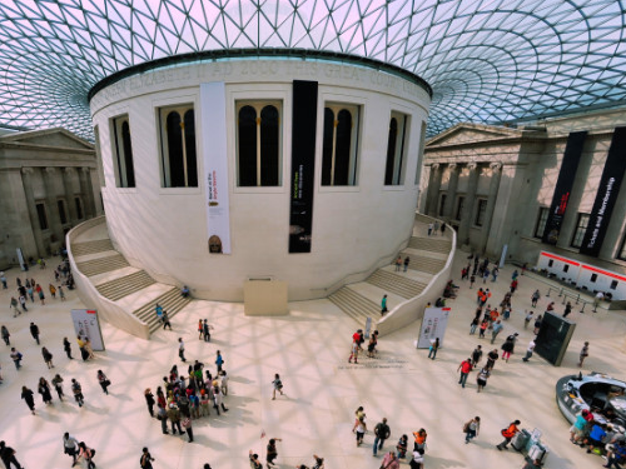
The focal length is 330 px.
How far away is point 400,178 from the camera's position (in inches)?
1026

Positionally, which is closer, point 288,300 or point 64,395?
point 64,395

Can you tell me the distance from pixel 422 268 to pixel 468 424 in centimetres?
1475

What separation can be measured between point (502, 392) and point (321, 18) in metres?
23.0

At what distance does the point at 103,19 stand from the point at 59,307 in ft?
62.6

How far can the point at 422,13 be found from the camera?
2435 cm

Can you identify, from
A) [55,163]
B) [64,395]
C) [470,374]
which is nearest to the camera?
[64,395]

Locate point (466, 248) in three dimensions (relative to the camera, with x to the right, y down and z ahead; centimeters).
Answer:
(1585, 182, 3907)

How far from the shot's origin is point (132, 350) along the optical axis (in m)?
14.4

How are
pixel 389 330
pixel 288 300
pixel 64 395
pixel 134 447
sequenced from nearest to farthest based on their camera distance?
1. pixel 134 447
2. pixel 64 395
3. pixel 389 330
4. pixel 288 300

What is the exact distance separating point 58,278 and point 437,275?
26.5 m

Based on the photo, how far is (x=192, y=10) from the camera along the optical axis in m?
20.5

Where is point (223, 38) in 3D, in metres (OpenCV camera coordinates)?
(-6.13, -12.67, 22.06)

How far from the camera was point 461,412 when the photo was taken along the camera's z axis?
12.6 meters

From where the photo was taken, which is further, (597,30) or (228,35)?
(597,30)

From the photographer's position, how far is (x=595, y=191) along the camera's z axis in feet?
94.8

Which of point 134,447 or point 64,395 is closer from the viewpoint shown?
point 134,447

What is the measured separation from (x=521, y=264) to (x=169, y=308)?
31.2 meters

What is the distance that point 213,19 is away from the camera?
2098 cm

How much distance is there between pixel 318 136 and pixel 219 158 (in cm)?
598

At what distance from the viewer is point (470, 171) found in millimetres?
38415

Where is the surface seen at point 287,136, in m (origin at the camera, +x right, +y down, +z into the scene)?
(-1.77, -5.55, 19.82)

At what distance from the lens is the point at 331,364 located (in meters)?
14.8
